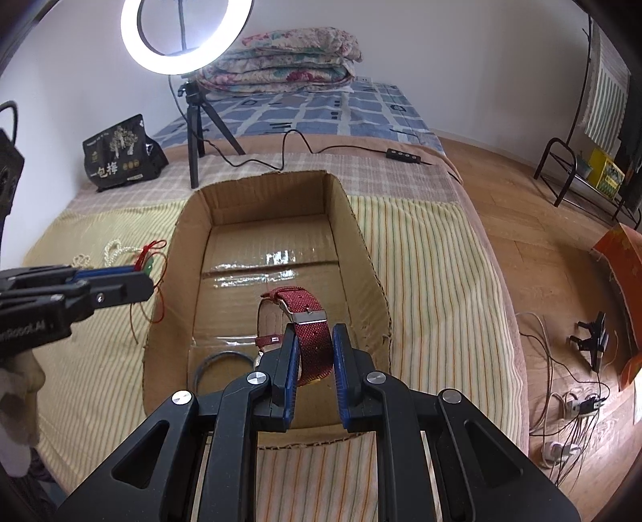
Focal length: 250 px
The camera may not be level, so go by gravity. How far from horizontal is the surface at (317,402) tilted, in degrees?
approx. 4°
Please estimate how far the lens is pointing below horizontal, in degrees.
approx. 51°
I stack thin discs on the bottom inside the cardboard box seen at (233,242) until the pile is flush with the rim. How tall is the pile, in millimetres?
approx. 55 mm
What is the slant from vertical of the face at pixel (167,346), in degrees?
approx. 6°
